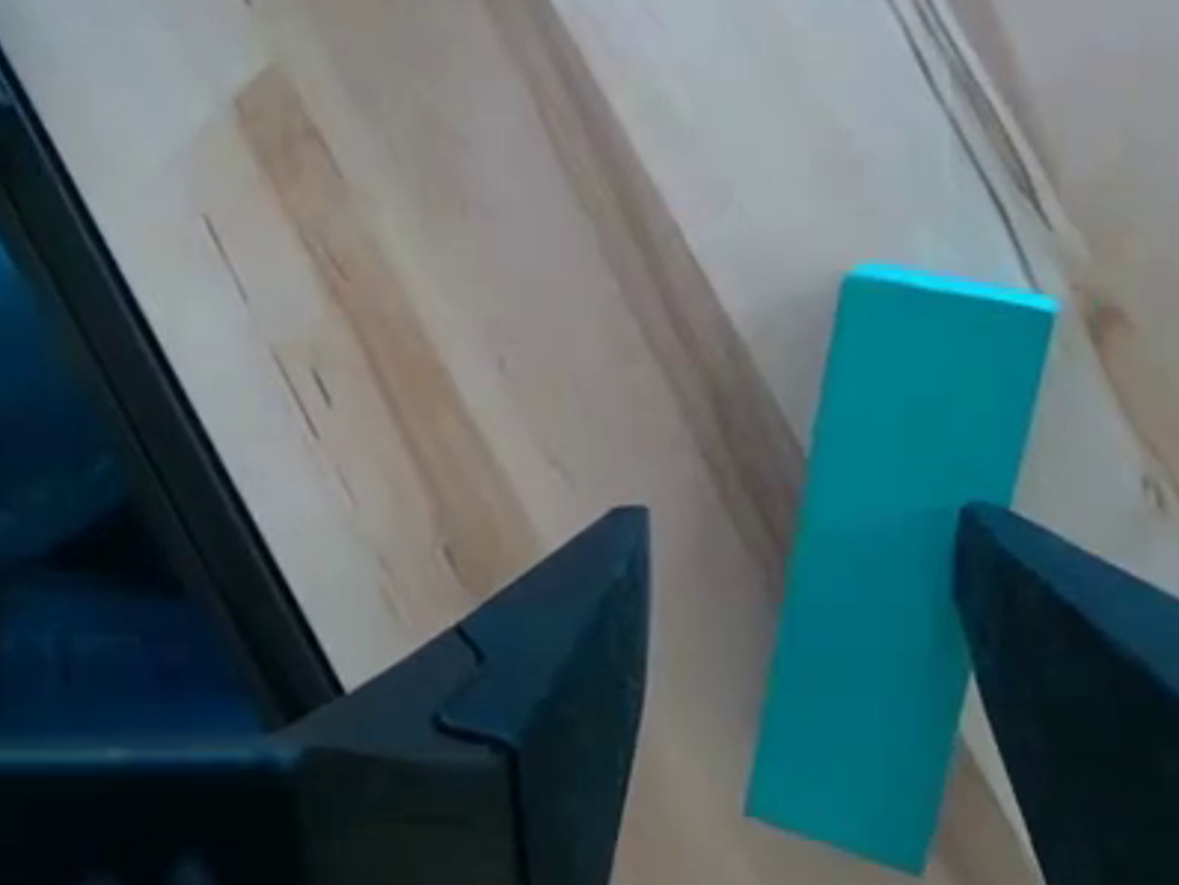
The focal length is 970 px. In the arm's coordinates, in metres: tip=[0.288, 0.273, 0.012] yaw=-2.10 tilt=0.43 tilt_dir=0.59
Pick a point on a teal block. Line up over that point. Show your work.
Teal block: pixel (907, 556)
Where the gripper would land: (839, 529)
Offset right in the picture ≈ 0.008 m
Offset up in the picture ≈ -0.002 m
Picture right, in the arm's axes = (cos(yaw), sin(yaw)) = (cos(-2.10), sin(-2.10)) = (-0.505, -0.863)
Picture up, in the arm's axes = (-sin(yaw), cos(yaw)) = (0.863, -0.505)
Move = offset right × picture right + offset up × picture up = 0.008 × (-0.505, -0.863) + (-0.002) × (0.863, -0.505) = (-0.006, -0.006) m
Target = tip + move = (0.288, 0.273) + (-0.006, -0.006) = (0.282, 0.267) m
Distance to move = √((-0.006)² + (-0.006)²) = 0.008 m
Lined up before moving (within 0.02 m)? 0.008 < 0.02, so yes
